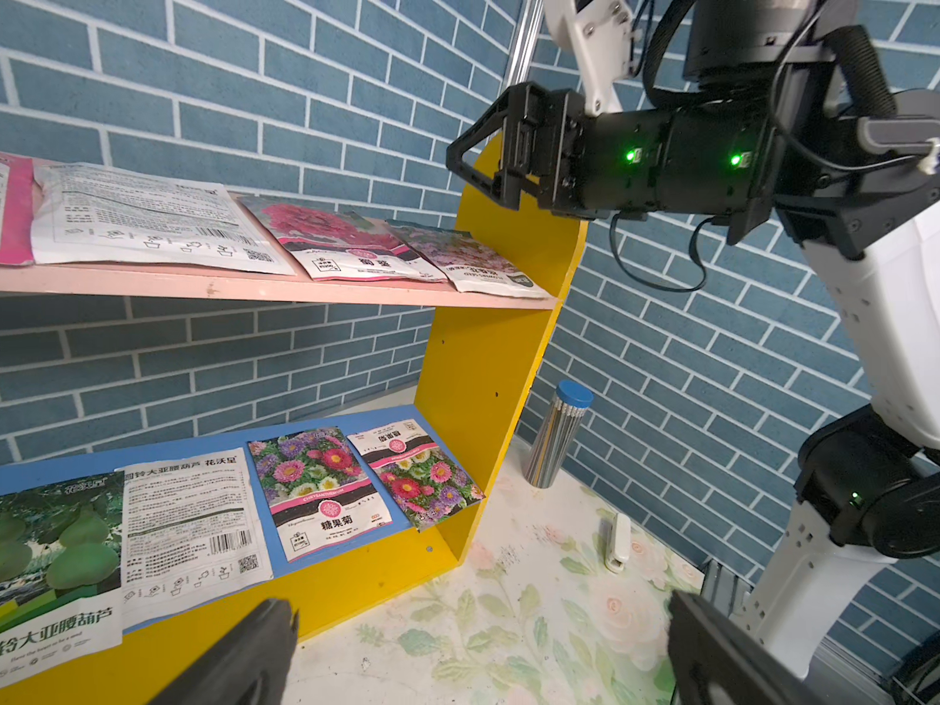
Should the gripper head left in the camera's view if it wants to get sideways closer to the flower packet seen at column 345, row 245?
yes
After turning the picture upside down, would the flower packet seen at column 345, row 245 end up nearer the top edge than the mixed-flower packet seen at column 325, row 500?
no
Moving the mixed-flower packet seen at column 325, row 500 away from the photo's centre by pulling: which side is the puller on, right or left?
left
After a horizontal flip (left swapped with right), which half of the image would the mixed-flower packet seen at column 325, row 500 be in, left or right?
right
